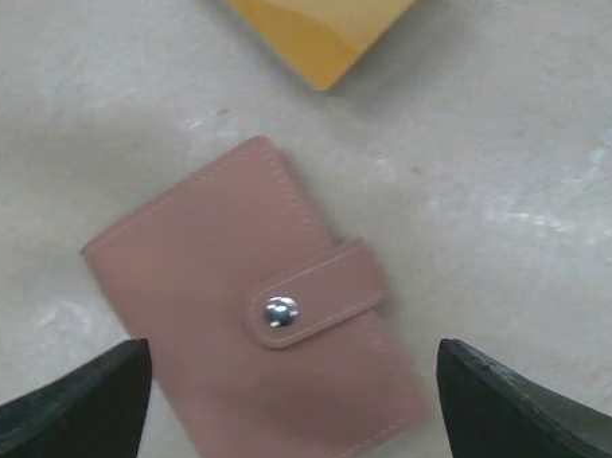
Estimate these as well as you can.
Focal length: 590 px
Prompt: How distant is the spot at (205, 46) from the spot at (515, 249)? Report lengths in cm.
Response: 12.6

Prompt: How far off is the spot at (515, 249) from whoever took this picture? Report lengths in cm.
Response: 19.2

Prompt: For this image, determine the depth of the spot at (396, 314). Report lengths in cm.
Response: 19.8

